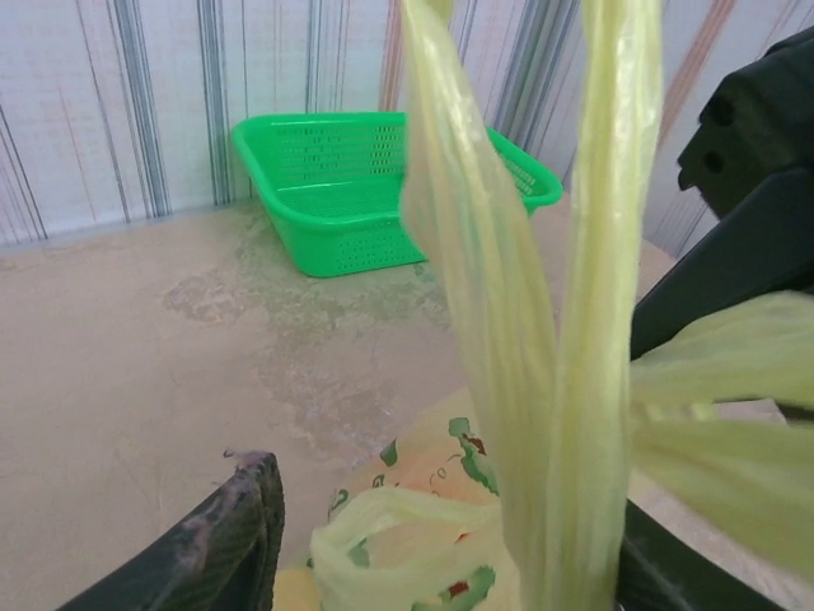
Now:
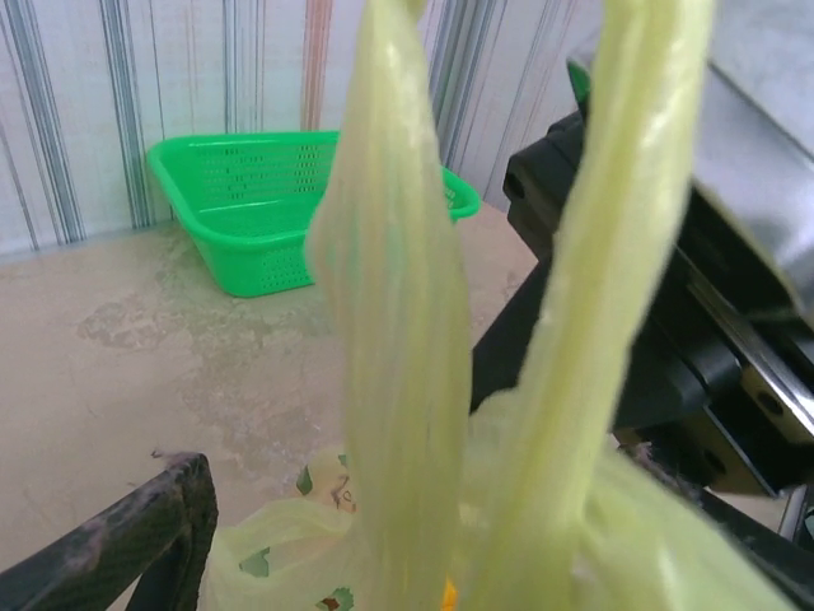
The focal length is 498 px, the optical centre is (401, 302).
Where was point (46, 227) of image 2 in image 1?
[137, 201]
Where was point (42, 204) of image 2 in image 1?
[134, 178]
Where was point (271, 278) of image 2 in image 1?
[346, 259]
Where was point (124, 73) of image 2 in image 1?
[213, 51]
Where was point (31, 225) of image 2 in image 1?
[124, 199]
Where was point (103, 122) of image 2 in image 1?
[192, 100]
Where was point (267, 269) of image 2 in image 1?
[343, 250]
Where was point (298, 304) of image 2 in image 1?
[370, 287]
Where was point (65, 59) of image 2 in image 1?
[161, 38]
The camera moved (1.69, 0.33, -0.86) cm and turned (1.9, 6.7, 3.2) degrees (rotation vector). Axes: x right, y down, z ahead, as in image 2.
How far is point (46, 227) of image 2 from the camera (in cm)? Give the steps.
Match in image 1: (137, 201)
Lens distortion: small
With the camera's turn undone = (137, 201) rotated by (-1.9, -6.7, -3.2) degrees = (54, 229)
Disparity in x = 54 - 46 = 8 px, too small to triangulate
Depth ≈ 57.4 cm
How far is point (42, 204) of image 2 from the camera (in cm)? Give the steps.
Match in image 1: (134, 178)
Lens distortion: small
With the camera's turn undone = (134, 178) rotated by (-1.9, -6.7, -3.2) degrees = (49, 205)
Disparity in x = 49 - 42 = 7 px, too small to triangulate
Depth ≈ 55.9 cm
